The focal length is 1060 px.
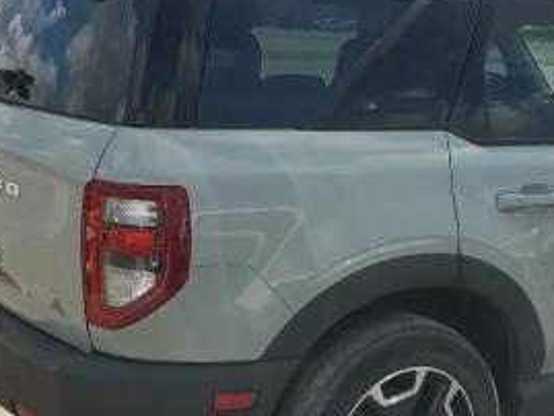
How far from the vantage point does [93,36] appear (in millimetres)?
2903

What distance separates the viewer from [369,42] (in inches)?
117

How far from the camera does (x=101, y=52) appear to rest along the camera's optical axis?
2850 mm

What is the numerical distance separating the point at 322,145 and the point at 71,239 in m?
0.68

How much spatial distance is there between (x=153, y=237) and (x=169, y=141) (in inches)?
9.6

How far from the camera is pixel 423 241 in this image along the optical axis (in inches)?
114

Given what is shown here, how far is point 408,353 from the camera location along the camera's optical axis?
2.95m

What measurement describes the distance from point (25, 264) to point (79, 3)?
2.40ft

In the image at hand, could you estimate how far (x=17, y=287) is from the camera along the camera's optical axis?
3054 millimetres

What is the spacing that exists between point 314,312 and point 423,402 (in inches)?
20.6

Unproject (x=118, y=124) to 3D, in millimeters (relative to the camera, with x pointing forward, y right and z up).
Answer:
(2733, -392, 208)

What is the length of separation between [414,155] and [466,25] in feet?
1.56

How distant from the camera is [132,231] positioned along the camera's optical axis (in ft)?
8.57

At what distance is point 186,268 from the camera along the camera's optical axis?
261cm

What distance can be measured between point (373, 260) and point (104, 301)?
2.30 ft

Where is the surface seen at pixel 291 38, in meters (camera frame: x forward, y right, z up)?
(2.87, 0.04, 0.46)

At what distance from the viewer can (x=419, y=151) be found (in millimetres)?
2955

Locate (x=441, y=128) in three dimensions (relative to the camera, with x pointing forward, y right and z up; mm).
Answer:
(3043, 477, 231)
